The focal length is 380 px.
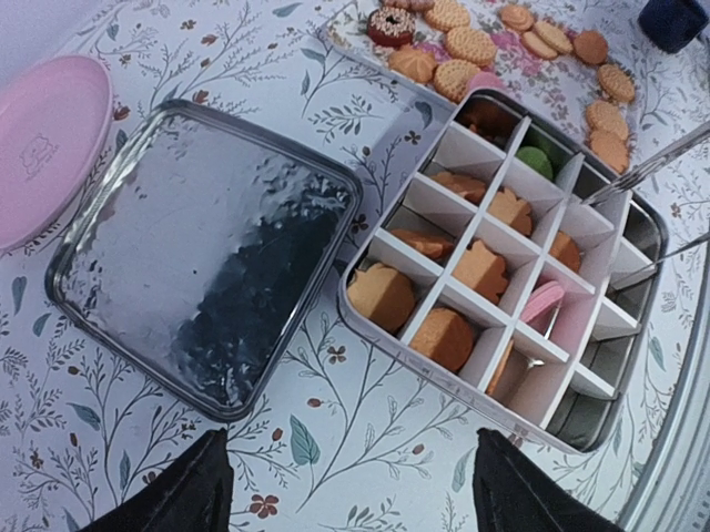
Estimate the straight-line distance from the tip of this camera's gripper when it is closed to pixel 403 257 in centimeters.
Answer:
12.0

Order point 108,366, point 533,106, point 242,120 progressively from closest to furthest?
point 108,366
point 242,120
point 533,106

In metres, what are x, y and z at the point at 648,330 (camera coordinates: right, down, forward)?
(0.246, 0.058, 0.244)

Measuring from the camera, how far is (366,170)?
0.263 metres

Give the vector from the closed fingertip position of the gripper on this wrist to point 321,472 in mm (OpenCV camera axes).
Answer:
(-19, 78, 113)

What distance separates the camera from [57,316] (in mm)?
219

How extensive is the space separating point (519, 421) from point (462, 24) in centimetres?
33.4

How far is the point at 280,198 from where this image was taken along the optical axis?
251 mm

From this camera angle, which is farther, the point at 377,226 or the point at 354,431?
the point at 354,431

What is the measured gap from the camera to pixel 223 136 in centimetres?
26.2

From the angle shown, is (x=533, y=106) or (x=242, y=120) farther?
(x=533, y=106)

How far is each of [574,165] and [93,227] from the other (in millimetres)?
345

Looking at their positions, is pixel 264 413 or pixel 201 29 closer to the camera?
pixel 264 413

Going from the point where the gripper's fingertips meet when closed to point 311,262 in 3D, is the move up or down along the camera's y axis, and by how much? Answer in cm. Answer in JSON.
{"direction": "up", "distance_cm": 5.1}

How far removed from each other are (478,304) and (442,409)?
7.8cm

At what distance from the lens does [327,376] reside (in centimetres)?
22.3

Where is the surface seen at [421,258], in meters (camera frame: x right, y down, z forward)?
(0.036, -0.001, 0.194)

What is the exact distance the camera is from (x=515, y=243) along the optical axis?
0.205 metres

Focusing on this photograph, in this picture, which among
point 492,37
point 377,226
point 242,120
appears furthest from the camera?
point 492,37

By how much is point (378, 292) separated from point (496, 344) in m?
0.073

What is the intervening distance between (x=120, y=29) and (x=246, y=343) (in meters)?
0.358

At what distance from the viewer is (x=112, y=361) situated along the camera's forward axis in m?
0.215

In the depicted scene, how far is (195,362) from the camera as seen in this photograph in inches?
8.56

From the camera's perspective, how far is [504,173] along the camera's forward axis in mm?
213

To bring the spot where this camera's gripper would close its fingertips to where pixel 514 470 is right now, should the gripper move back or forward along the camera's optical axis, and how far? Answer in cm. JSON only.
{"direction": "back", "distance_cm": 2.5}

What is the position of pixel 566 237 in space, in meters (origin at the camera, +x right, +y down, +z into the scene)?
(0.148, -0.016, 0.233)

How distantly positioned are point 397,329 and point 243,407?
10.4 cm
